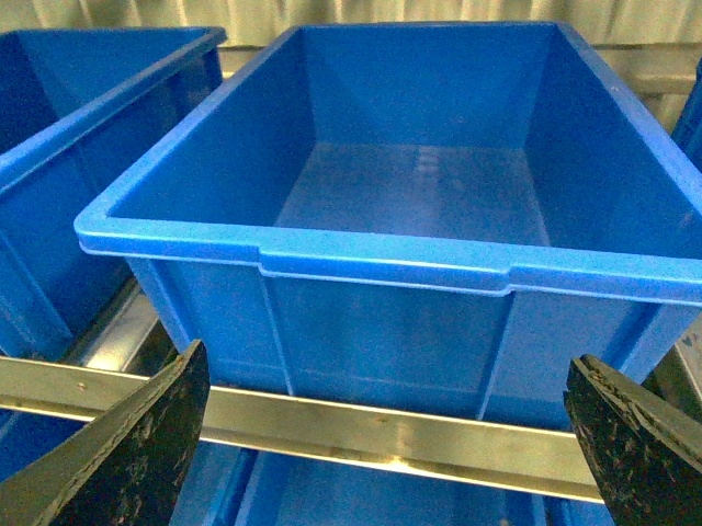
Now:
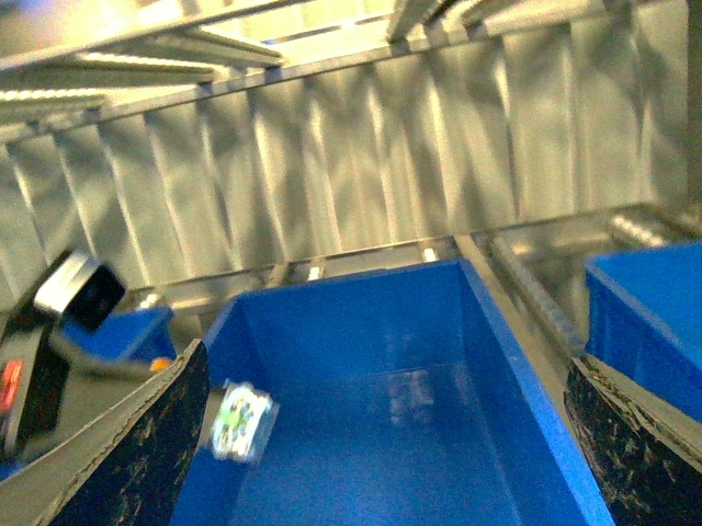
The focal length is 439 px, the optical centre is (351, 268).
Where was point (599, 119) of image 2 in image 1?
out of view
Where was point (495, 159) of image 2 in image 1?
out of view
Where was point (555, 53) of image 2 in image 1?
out of view
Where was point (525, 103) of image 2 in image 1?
out of view
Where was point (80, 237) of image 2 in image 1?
out of view
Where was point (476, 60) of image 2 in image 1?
out of view
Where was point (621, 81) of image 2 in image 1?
out of view
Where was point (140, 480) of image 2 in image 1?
on the gripper
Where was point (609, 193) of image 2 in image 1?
out of view
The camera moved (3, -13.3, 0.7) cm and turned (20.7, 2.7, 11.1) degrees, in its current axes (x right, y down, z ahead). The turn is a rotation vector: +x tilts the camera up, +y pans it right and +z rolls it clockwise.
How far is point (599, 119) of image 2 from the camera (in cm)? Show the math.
In image 1: out of view, so can't triangulate
Depth ≈ 94.5 cm
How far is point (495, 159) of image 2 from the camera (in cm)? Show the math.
In image 1: out of view, so can't triangulate
Depth ≈ 99.2 cm
